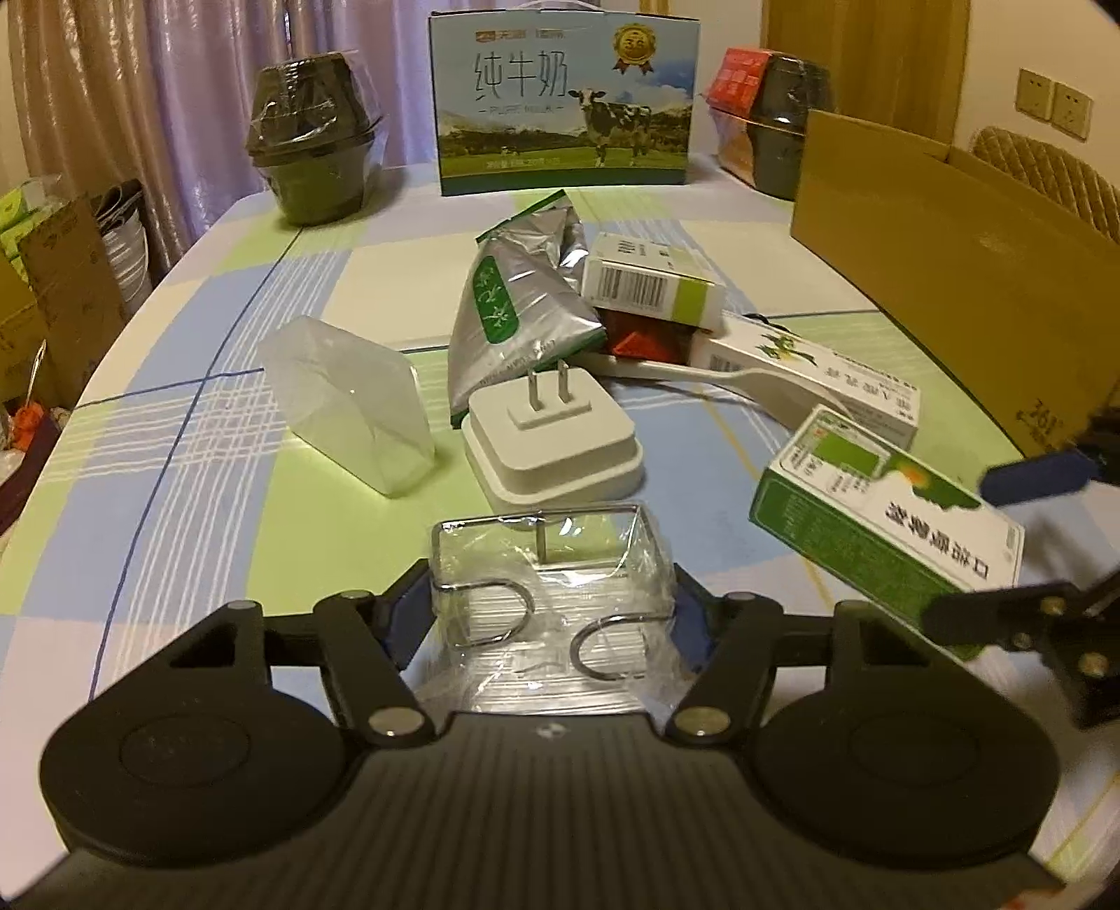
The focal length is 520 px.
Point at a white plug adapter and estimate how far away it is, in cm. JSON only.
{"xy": [546, 437], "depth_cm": 19.9}
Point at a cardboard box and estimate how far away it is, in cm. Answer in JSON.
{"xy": [542, 96], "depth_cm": 44.1}
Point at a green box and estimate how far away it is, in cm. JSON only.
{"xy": [841, 494], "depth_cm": 17.0}
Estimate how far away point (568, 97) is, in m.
0.45
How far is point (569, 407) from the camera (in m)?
0.21
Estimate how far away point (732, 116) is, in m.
0.51
